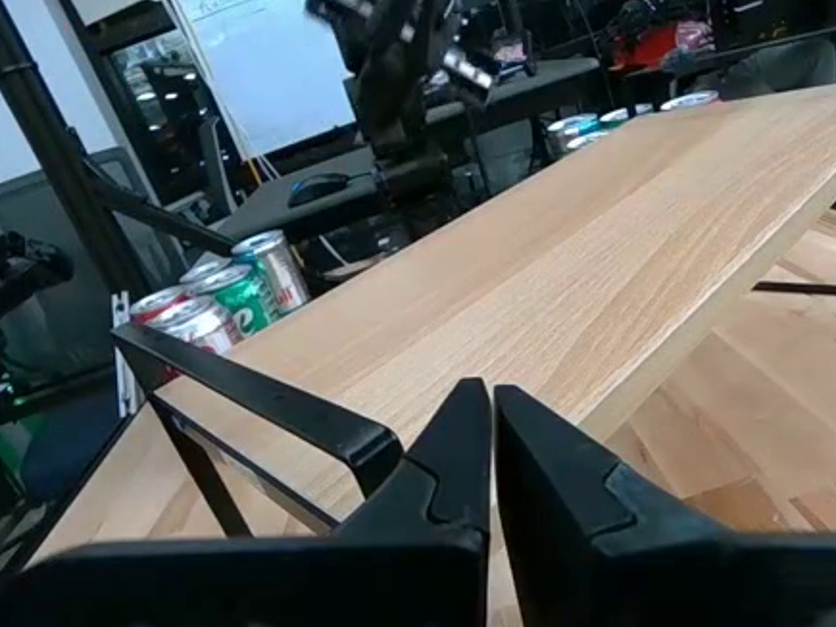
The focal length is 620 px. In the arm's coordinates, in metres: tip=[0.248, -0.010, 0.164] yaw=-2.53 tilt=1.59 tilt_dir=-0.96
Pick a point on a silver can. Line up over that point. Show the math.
Silver can: pixel (195, 320)
Going straight down, the gripper lands at: (552, 552)
Error right in the image ≈ -0.231 m
Error up in the image ≈ 0.349 m
Image right, in the arm's axes = (cos(yaw), sin(yaw)) = (cos(-2.53), sin(-2.53)) = (-0.819, -0.574)
Image up, in the arm's axes = (-sin(yaw), cos(yaw)) = (0.574, -0.819)
Move = error right × image right + error up × image up = -0.231 × (-0.819, -0.574) + 0.349 × (0.574, -0.819) = (0.390, -0.153) m
Goal = tip + move = (0.248, -0.010) + (0.390, -0.153) = (0.638, -0.163) m
Length of the move = √(0.390² + (-0.153)²) = 0.419 m
Lined up to begin with (within 0.02 m)? 0.419 ≥ 0.02, so no
